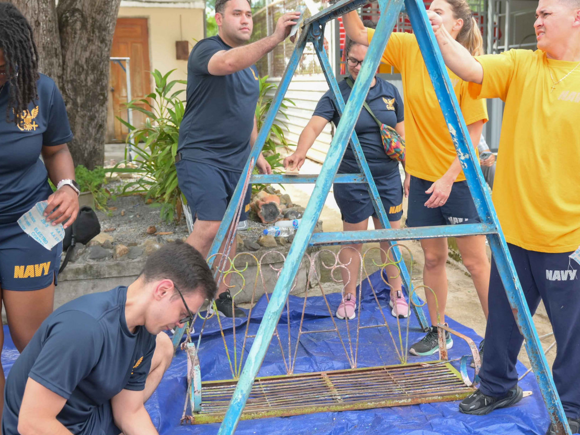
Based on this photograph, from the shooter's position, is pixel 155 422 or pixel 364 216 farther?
pixel 364 216

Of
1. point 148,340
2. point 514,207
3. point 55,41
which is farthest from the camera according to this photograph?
point 55,41

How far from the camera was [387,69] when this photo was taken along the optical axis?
7890mm

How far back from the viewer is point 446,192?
3.30 metres

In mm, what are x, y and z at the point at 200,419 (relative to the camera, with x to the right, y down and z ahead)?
(-393, 885, 3041)

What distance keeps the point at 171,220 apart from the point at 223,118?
2.06 meters

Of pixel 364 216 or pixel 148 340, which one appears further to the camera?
pixel 364 216

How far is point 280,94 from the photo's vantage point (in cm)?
341

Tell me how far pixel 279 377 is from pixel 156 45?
11146mm

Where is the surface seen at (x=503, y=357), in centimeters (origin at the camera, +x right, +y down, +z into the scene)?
(93, 61, 300)

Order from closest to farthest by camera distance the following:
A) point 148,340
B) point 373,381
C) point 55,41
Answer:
1. point 148,340
2. point 373,381
3. point 55,41

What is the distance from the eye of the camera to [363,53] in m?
3.67

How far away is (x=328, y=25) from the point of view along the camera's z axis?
28.6 feet

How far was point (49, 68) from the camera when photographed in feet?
18.0

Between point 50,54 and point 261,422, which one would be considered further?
point 50,54

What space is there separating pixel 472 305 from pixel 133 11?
10.4 meters

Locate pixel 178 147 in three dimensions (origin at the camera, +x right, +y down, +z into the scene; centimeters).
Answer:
(-64, -40, 406)

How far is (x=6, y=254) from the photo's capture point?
8.24 feet

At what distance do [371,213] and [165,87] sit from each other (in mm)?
2510

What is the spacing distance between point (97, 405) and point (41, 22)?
12.5 feet

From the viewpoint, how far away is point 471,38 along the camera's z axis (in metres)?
3.29

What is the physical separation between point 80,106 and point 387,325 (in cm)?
359

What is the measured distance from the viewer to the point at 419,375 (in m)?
3.47
